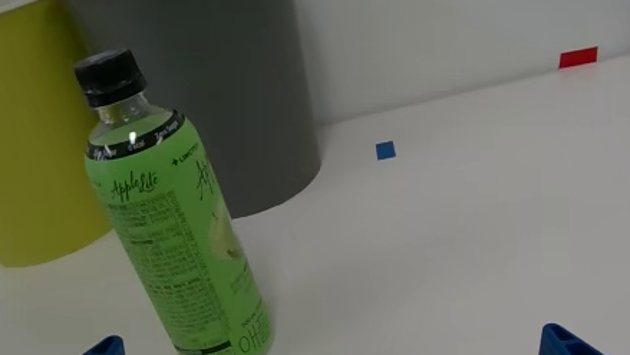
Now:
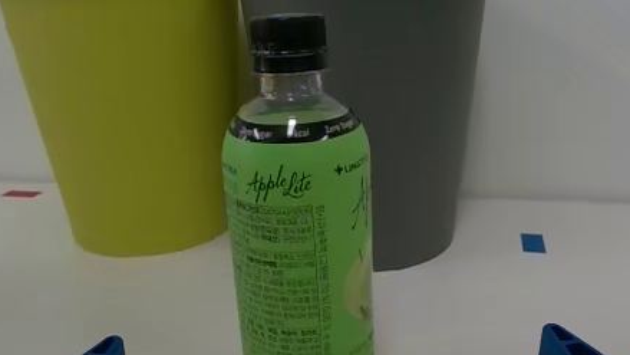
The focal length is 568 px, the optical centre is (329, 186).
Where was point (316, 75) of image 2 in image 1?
[140, 95]
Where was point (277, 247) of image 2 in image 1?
[149, 229]
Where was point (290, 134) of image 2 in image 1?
[132, 146]
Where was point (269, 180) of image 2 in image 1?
[125, 184]
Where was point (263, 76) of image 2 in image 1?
[98, 109]
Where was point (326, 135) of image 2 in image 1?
[159, 139]
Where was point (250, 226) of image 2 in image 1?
[124, 219]
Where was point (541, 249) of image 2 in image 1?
[392, 154]
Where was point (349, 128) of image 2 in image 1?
[175, 128]
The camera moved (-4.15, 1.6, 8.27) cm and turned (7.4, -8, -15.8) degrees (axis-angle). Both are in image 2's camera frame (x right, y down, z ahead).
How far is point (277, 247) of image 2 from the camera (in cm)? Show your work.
Same point in image 1: (149, 229)
Lens distortion: small
Corrected for the turn = (149, 229) rotated by (-7.4, 8, 15.8) degrees = (216, 261)
Shift in x = 216 - 277 = -61 px
Pixels from centre = 216 - 329 = -113 px
Depth = (focal length * move right - pixels from centre * move ahead) / shift = (568 * (-4.15) - (-113) * 8.27) / (-61) = (-2357.2 - (-934.51)) / (-61) = -1422.69 / (-61) = 23.3 cm
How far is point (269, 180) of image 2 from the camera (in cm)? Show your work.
Same point in image 1: (125, 184)
Lens distortion: small
Corrected for the turn = (125, 184) rotated by (-7.4, 8, 15.8) degrees = (208, 213)
Shift in x = 208 - 269 = -61 px
Pixels from centre = 208 - 329 = -121 px
Depth = (focal length * move right - pixels from centre * move ahead) / shift = (568 * (-4.15) - (-121) * 8.27) / (-61) = (-2357.2 - (-1000.67)) / (-61) = -1356.53 / (-61) = 22.2 cm
